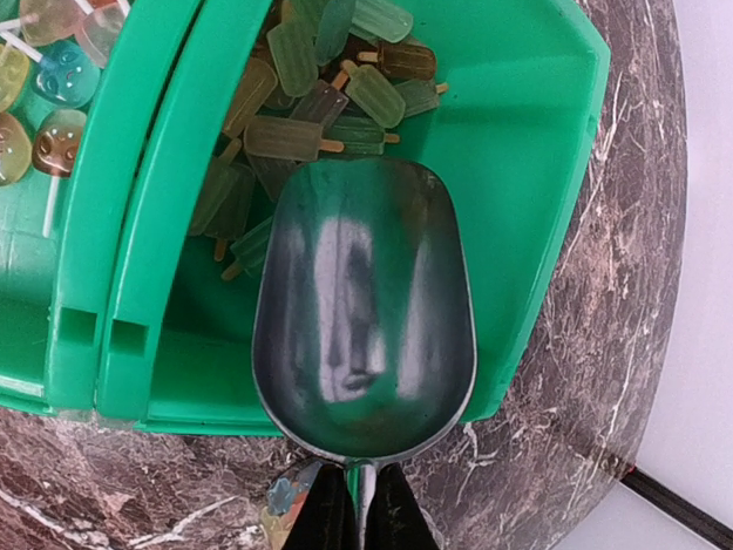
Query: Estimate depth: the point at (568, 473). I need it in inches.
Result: ~15.2 inches.
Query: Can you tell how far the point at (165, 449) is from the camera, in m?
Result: ~0.156 meters.
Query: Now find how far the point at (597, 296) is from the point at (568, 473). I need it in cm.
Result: ~23.5 centimeters.
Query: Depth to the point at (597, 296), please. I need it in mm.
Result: ~294 millimeters.
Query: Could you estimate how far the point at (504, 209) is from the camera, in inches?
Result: ~5.4 inches.
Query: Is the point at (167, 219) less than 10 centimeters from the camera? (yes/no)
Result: Yes.
